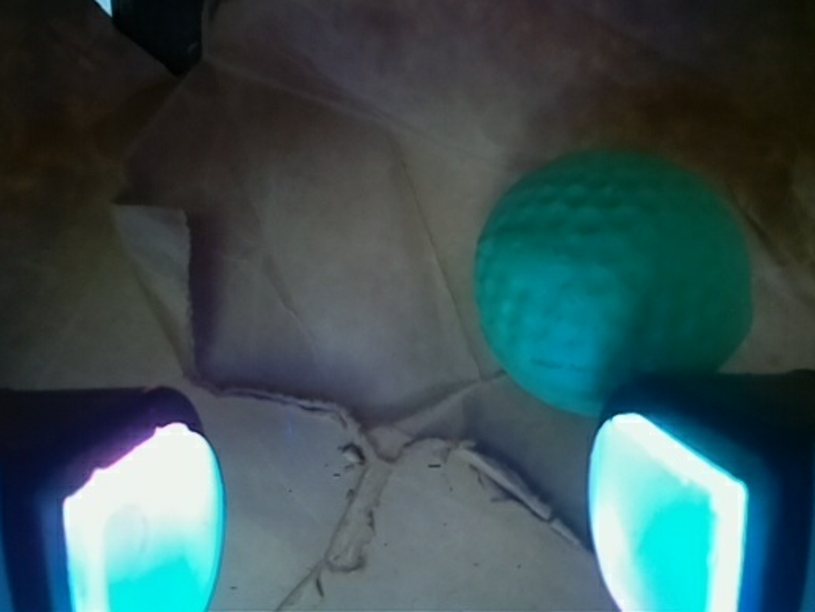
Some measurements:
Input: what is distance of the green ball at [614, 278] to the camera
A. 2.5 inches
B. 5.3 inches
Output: A
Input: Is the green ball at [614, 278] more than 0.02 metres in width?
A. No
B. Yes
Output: B
